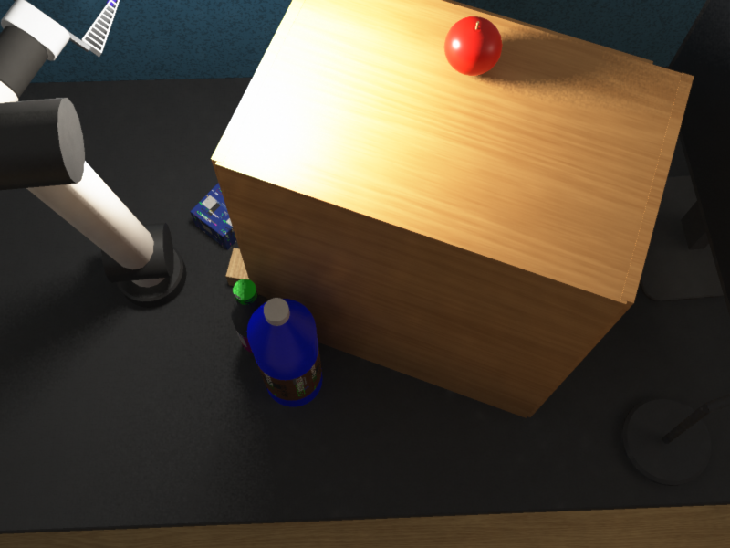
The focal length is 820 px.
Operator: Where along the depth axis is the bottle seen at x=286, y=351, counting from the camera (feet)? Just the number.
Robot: 3.3
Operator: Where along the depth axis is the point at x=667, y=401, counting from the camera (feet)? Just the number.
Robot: 4.1
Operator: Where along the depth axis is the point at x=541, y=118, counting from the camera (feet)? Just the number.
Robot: 2.8
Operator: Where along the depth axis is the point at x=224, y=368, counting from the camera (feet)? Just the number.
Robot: 4.1
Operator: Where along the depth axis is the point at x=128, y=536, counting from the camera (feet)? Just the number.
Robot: 6.2
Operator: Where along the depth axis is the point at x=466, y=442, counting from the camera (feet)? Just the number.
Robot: 4.0
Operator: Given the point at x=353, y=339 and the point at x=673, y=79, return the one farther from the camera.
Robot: point at x=353, y=339
